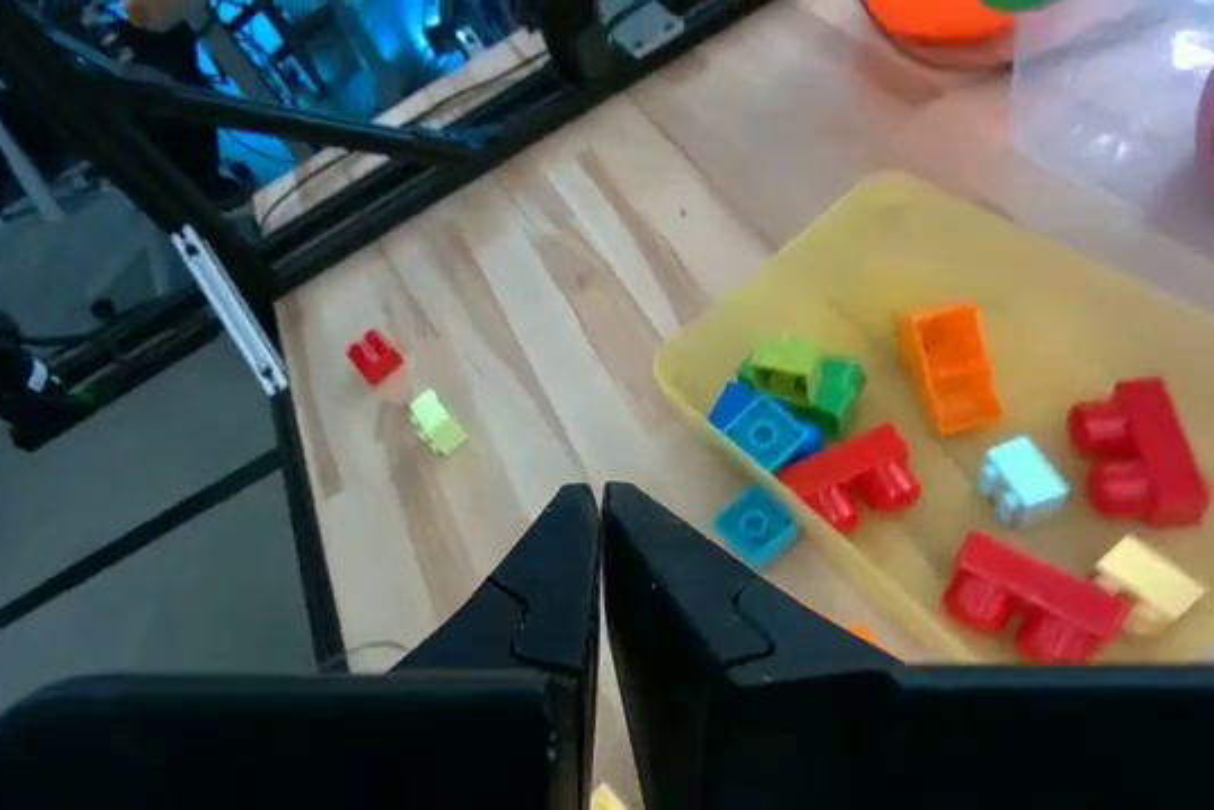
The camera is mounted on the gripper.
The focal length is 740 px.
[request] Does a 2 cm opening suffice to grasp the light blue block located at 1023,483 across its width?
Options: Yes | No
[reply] No
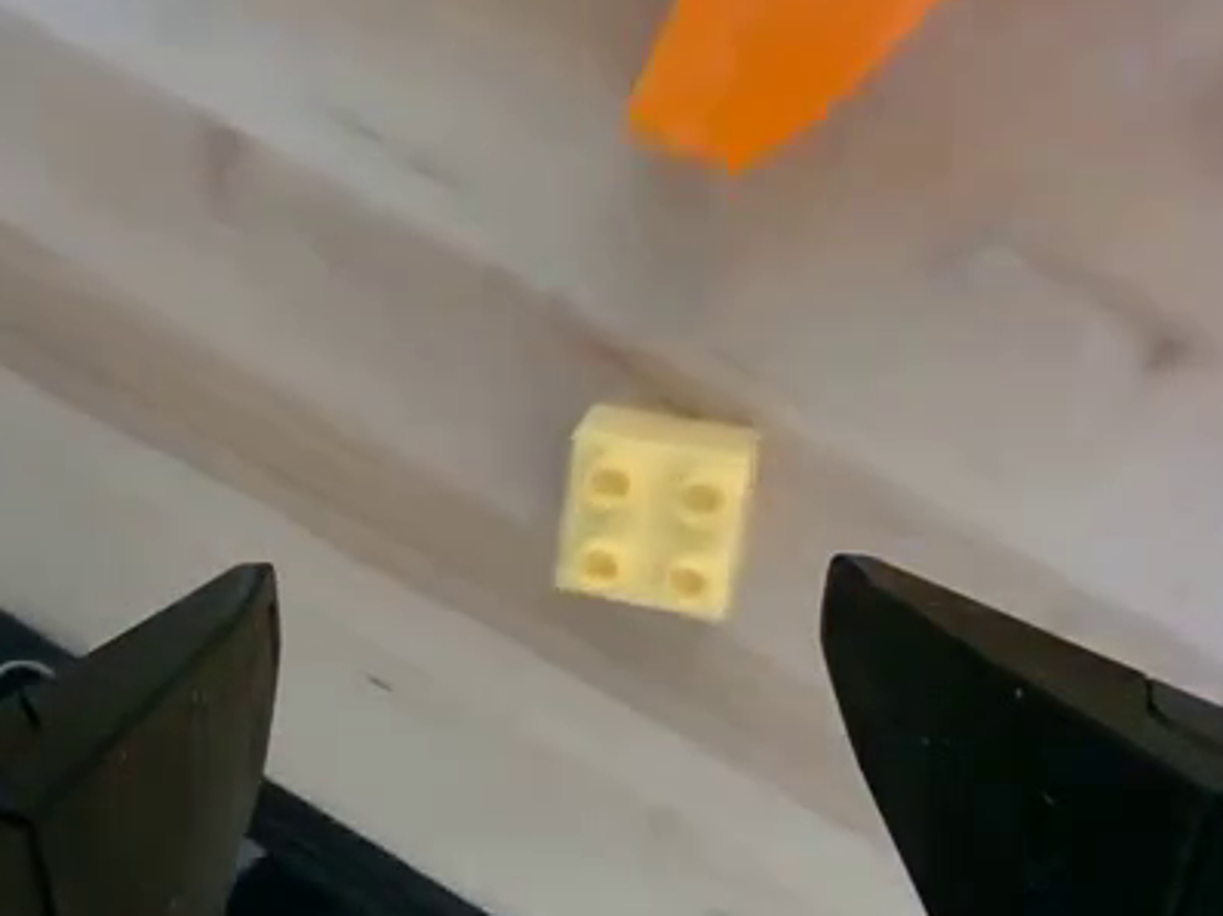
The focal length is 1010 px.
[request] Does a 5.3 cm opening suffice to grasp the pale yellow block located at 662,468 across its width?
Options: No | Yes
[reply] Yes
